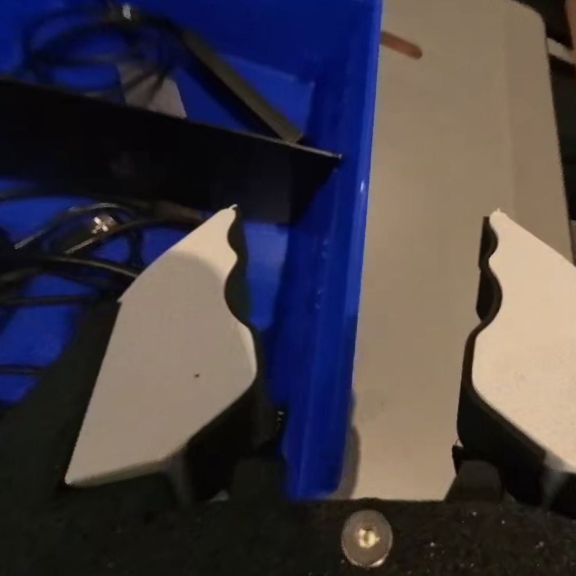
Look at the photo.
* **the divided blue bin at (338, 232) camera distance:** 178 millimeters
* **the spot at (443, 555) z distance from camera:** 48 millimeters
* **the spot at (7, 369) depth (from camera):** 214 millimeters
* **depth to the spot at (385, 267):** 275 millimeters
